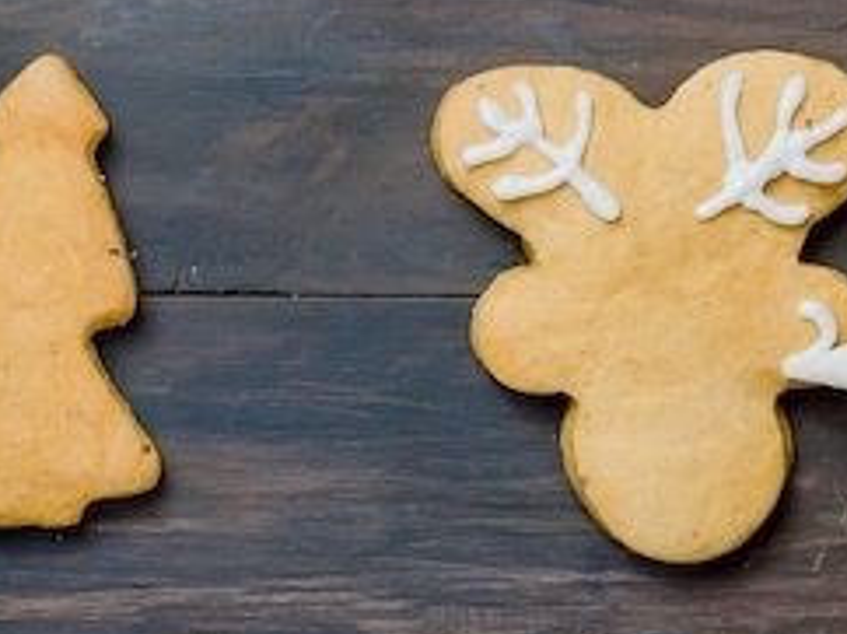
grip width for the white icing antler @ column 775, row 155	2.4 cm
distance from the gingerbread cookie @ column 663, row 274 to the white icing decoration @ column 547, row 148	2.9 cm
estimated width of the gingerbread cookie @ column 663, row 274	7.7 cm
the white icing decoration @ column 547, row 148 aperture needed	2.1 cm
